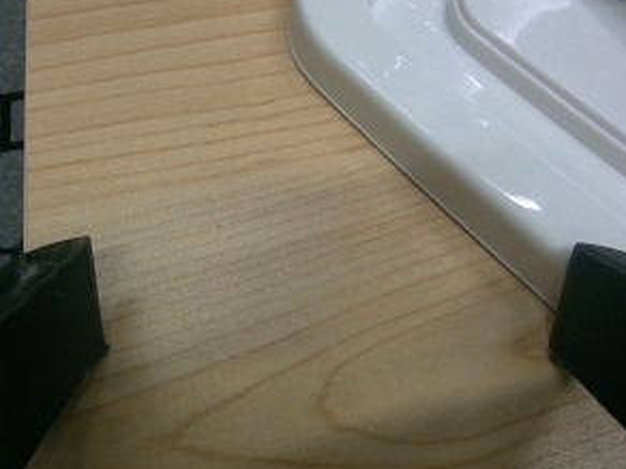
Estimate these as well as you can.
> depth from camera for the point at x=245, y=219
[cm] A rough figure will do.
Roughly 11 cm
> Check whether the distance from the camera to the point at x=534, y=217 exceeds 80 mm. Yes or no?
Yes
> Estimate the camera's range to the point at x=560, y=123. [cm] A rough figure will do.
Roughly 13 cm
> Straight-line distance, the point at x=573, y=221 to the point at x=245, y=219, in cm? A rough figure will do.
Roughly 7 cm
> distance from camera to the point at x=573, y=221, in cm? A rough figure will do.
Roughly 10 cm
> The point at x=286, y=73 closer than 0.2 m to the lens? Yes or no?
Yes
